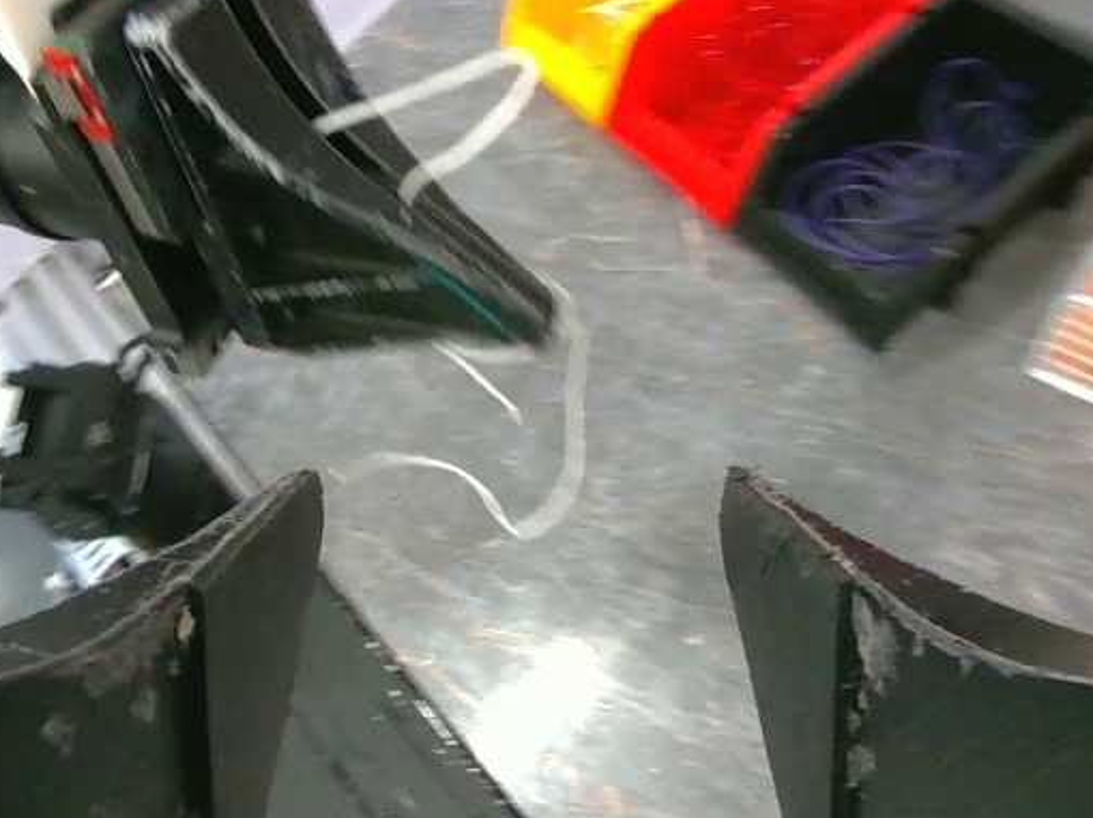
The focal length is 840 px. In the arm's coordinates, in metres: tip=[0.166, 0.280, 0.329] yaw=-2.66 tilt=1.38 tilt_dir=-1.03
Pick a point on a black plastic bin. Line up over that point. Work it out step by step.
Black plastic bin: at (1076, 80)
Going straight down, the gripper lands at: (722, 708)
Gap right in the image ≈ 0.223 m
Gap up in the image ≈ 0.284 m
Image right, in the arm's axes = (cos(yaw), sin(yaw)) = (cos(-2.66), sin(-2.66)) = (-0.886, -0.463)
Image up, in the arm's axes = (-sin(yaw), cos(yaw)) = (0.463, -0.886)
Move = gap right * image right + gap up * image up = 0.223 * (-0.886, -0.463) + 0.284 * (0.463, -0.886) = (-0.066, -0.355) m
Goal = tip + move = (0.166, 0.280) + (-0.066, -0.355) = (0.100, -0.075) m
Distance to move = sqrt((-0.066)^2 + (-0.355)^2) = 0.361 m
Lined up already (within 0.02 m)? 0.361 >= 0.02, so no
